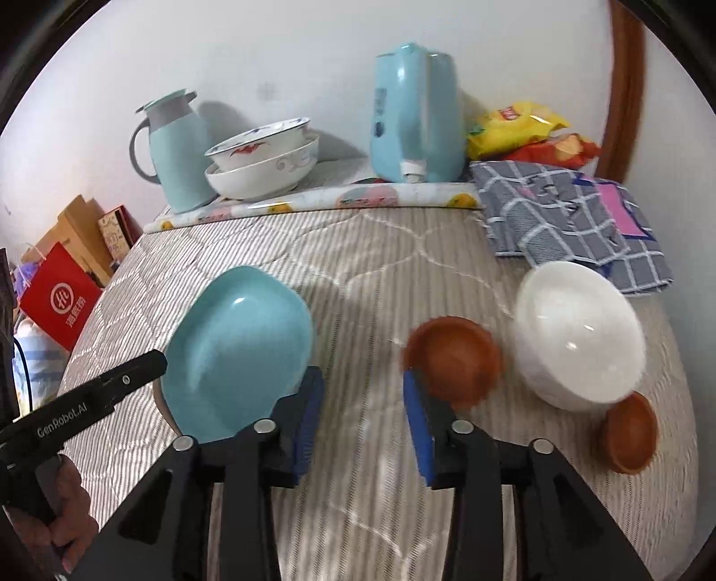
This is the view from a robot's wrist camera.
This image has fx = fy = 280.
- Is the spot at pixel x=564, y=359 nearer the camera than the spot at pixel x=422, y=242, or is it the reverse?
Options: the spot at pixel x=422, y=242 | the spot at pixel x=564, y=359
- the spot at pixel x=564, y=359
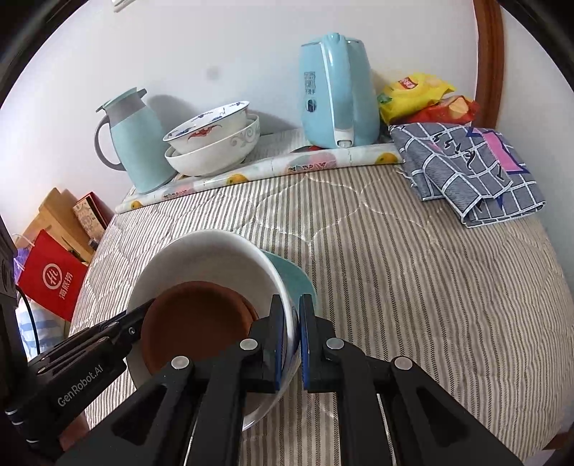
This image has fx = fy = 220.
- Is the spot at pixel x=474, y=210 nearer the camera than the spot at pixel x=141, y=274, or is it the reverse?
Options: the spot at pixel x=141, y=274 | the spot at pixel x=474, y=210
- the spot at pixel x=141, y=274
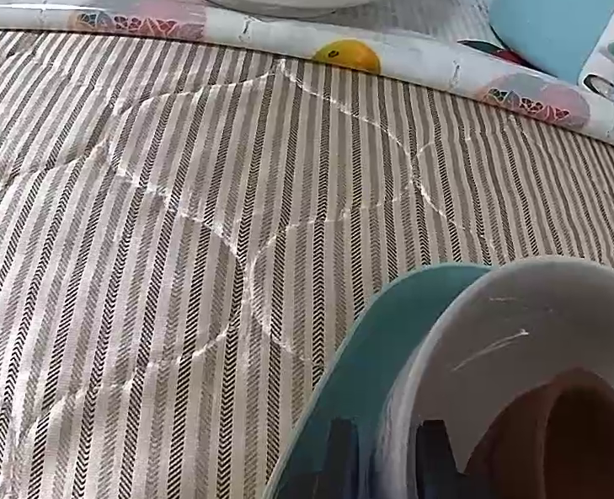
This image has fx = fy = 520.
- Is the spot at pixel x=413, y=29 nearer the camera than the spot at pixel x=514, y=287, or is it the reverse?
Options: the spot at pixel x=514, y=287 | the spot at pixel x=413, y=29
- the spot at pixel x=514, y=287
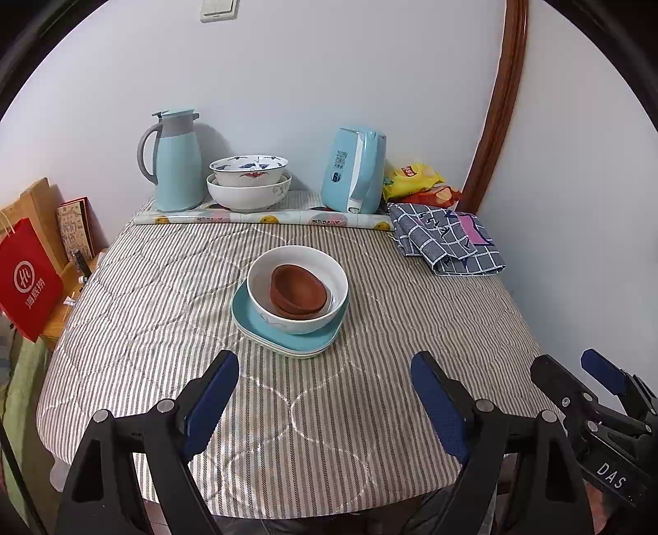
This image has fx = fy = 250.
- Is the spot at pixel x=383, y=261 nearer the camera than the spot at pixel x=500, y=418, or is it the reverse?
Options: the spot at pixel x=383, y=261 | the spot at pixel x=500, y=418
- the spot at pixel x=500, y=418
